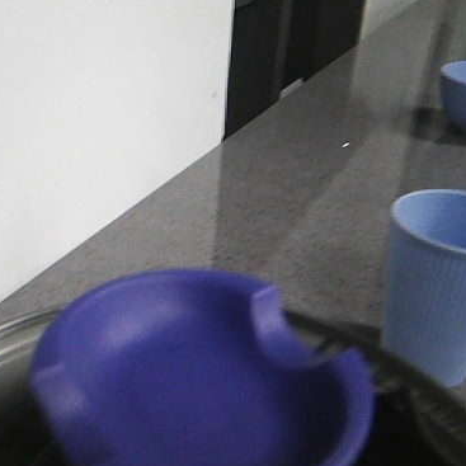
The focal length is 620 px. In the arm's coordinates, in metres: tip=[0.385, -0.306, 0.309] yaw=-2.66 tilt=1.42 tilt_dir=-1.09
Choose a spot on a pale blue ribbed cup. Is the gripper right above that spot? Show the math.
Pale blue ribbed cup: pixel (464, 260)
Where the gripper would land: (165, 433)
Offset right in the image ≈ 0.165 m
Offset up in the image ≈ 0.210 m
Image right, in the arm's axes = (cos(yaw), sin(yaw)) = (cos(-2.66), sin(-2.66)) = (-0.886, -0.463)
Image up, in the arm's axes = (-sin(yaw), cos(yaw)) = (0.463, -0.886)
Move = offset right × image right + offset up × image up = 0.165 × (-0.886, -0.463) + 0.210 × (0.463, -0.886) = (-0.049, -0.262) m
New position = tip + move = (0.385, -0.306) + (-0.049, -0.262) = (0.336, -0.568) m
Distance to move = √((-0.049)² + (-0.262)²) = 0.267 m
Lined up (within 0.02 m)? 0.267 ≥ 0.02, so no
